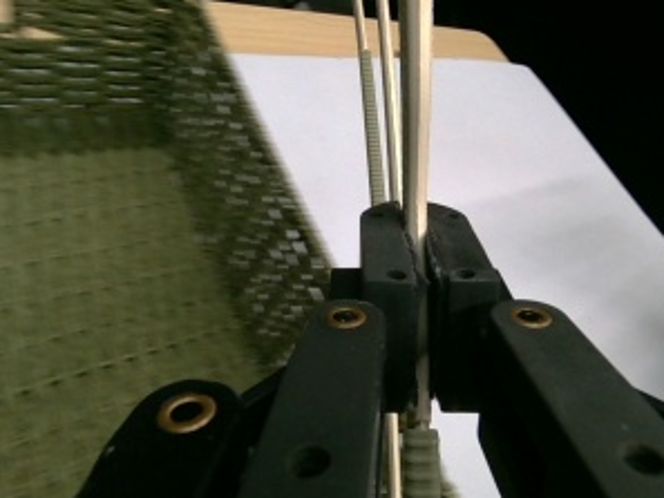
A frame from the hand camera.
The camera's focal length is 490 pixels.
### what is distance of the pale bar at pixel (x=416, y=112) to the camera
(Unit: centimetres) No need to be exact. Tell me briefly.
That's 9 centimeters.

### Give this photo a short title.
Gripper beside a woven basket

### Range to the surface at (x=184, y=365)? (Unit: centimetres) No need to be exact. Tell me briefly.
About 29 centimeters.

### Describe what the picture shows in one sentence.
A black robotic gripper holds a thin pale stick upright, with a green woven basket on the left and a white sheet on a wooden surface behind.

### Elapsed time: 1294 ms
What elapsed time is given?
1294 ms

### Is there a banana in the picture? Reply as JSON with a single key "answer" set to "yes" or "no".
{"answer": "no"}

